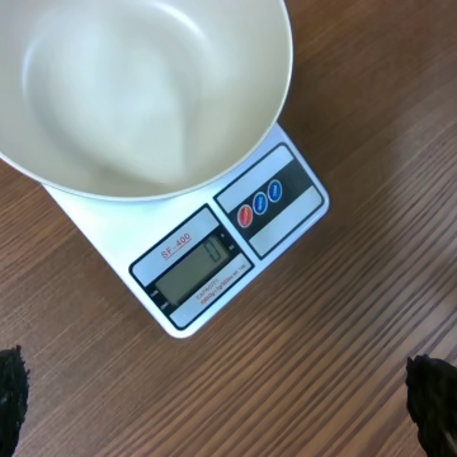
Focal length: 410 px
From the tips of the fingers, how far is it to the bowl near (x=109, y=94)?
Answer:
0.208 metres
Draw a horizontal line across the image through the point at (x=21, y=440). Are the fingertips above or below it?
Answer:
above
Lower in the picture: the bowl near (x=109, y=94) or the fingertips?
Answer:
the fingertips
